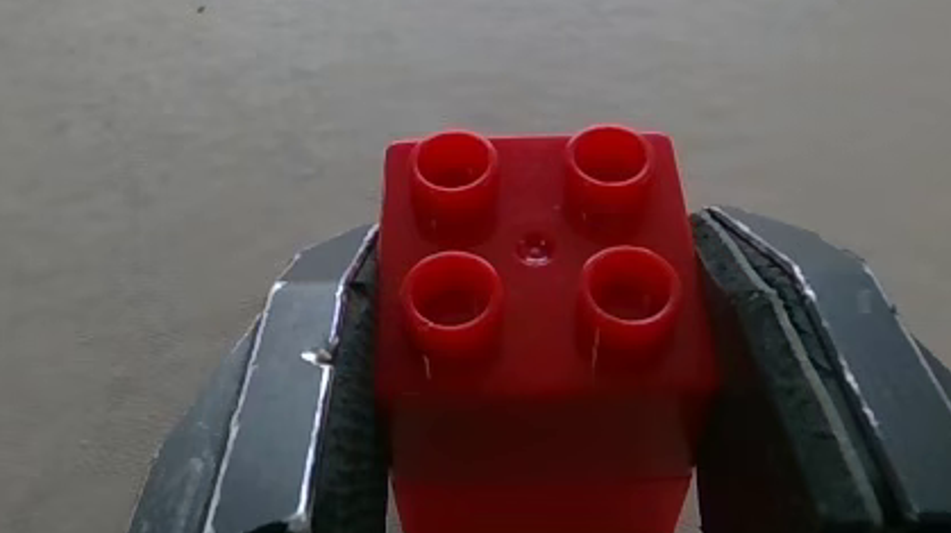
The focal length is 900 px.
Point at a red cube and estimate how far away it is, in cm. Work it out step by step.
Pixel: (536, 332)
Endpoints: (374, 343), (710, 333)
Span in pixels = √((710 − 374)² + (343 − 333)²) = 336 px
Physical span ≈ 2.9 cm
Depth = focal length × physical span ÷ span in pixels = 900 × 2.9 ÷ 336 = 7.8 cm
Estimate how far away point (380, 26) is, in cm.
16.9
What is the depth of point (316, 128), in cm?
15.1
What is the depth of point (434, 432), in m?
0.080
